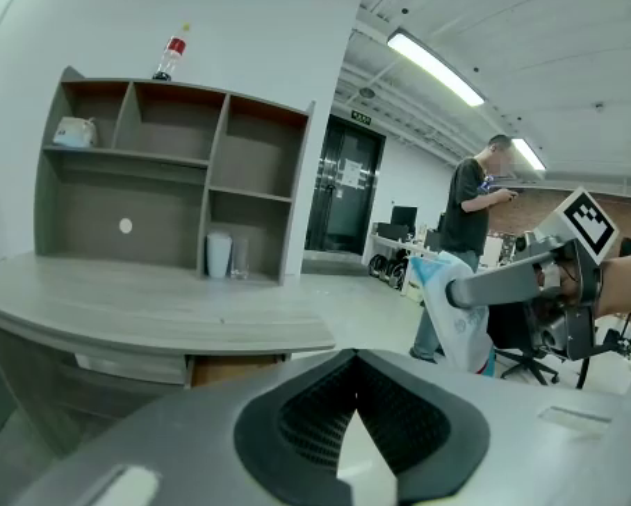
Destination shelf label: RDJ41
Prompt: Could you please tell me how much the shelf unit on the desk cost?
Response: I'm sorry, but the price of the shelf unit can't be told from this photo.

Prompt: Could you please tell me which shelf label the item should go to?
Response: The item should go to the shelf labelled RDJ41.

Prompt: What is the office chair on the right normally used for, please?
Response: It is normally used for sitting on, for example while working at a desk.

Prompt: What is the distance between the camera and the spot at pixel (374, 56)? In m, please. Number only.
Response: 1.83

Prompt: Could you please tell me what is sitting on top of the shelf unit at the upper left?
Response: It is a clear bottle with a red label, standing on top of the shelf unit.

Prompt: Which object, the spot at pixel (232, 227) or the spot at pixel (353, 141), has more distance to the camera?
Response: spot at pixel (353, 141)

